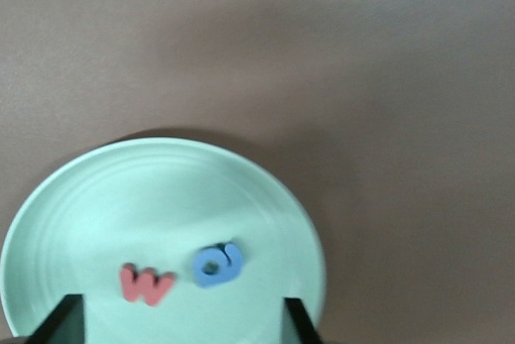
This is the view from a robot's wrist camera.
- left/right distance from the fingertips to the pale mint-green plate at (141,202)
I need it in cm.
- left 3.2 centimeters
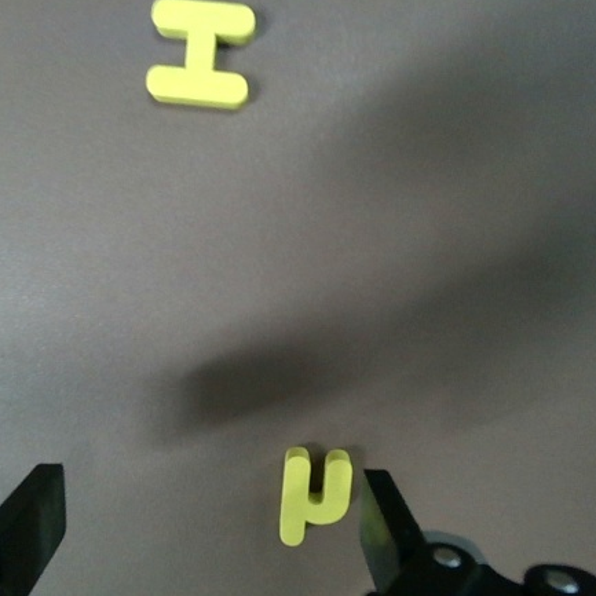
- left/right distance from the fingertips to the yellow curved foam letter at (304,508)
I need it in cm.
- right 3.0 centimeters
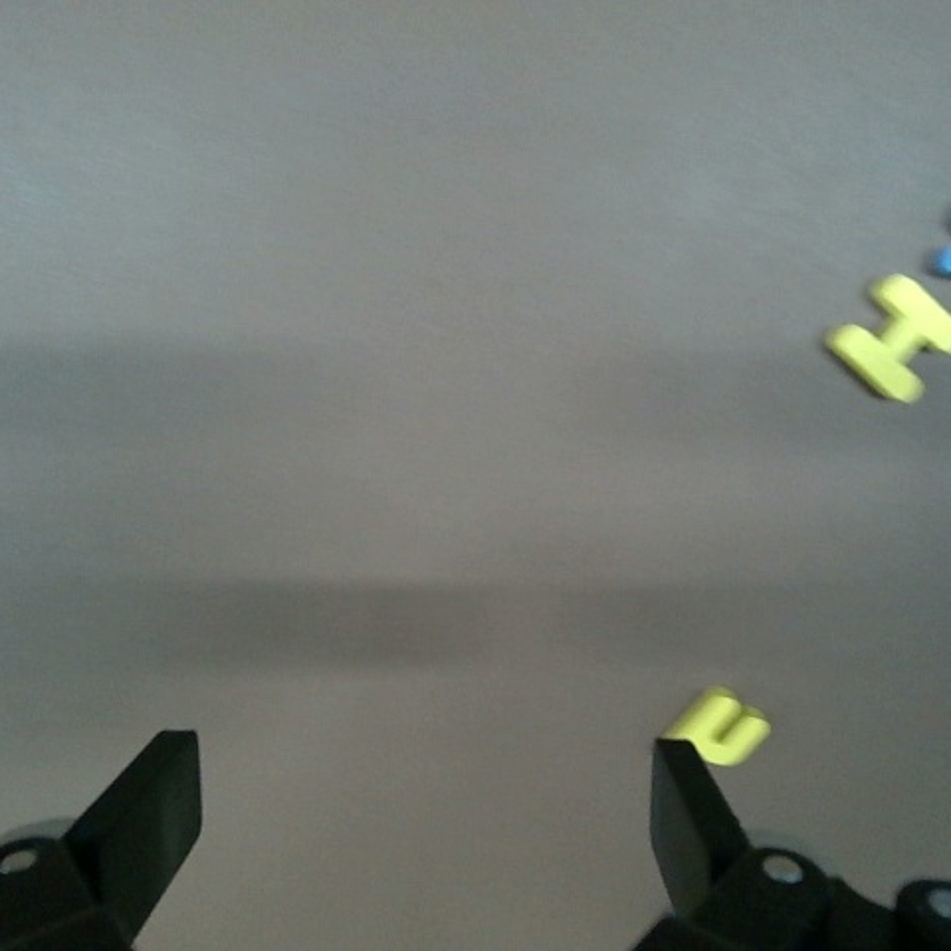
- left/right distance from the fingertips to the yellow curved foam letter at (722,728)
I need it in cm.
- right 10.1 centimeters
